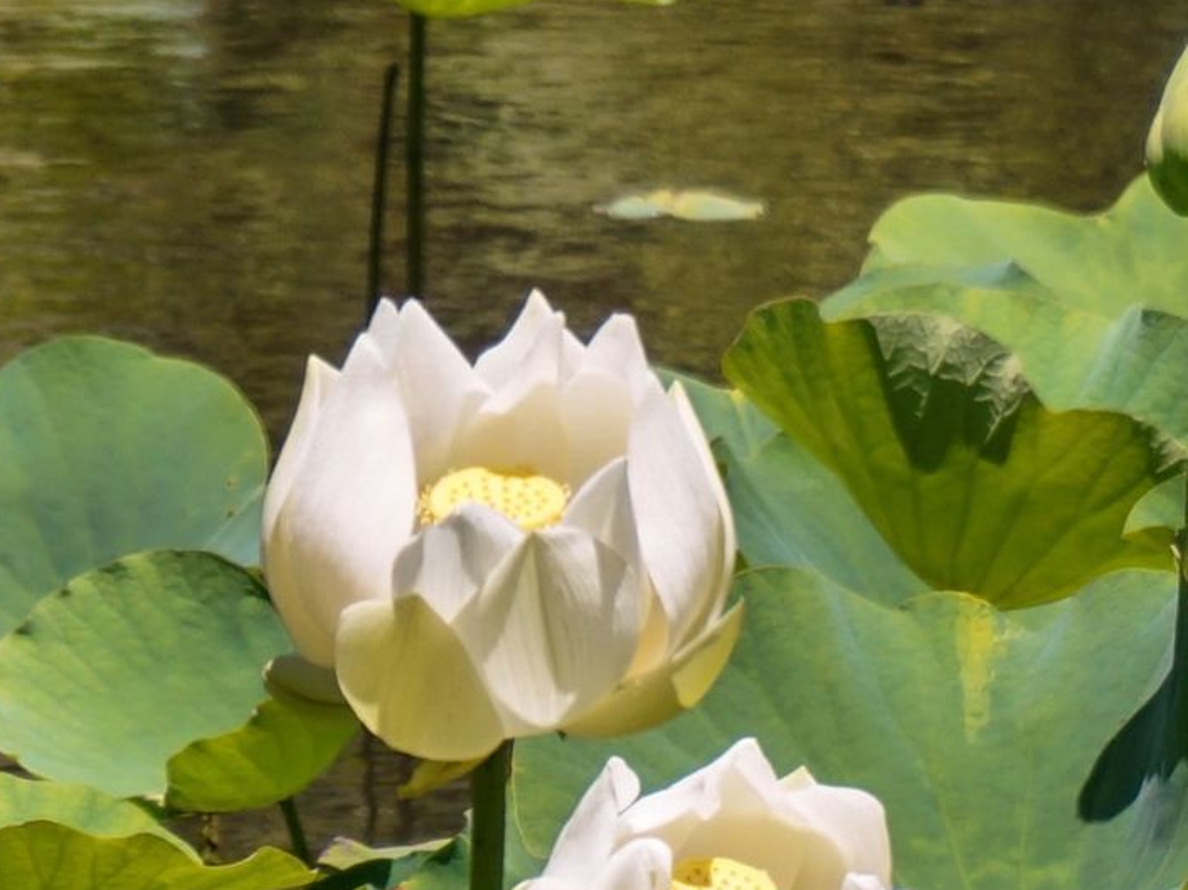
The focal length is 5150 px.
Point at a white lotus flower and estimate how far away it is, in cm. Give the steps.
Position in the image: (500, 537)
Endpoints: (275, 471), (736, 609)
Apparent span = √((736 - 275)² + (609 - 471)²) = 481 px
Physical span ≈ 17.5 cm
Depth = focal length · physical span / apparent span = 5150 · 17.5 / 481 = 187.4 cm
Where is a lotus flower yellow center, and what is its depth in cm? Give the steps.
Position in the image: (495, 495)
Endpoints: (397, 507), (566, 498)
Apparent span = √((566 - 397)² + (507 - 498)²) = 169 px
Physical span ≈ 6.4 cm
Depth = focal length · physical span / apparent span = 5150 · 6.4 / 169 = 195.0 cm
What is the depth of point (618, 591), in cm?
183.7
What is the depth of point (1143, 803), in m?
2.907
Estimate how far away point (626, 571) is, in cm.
184.0
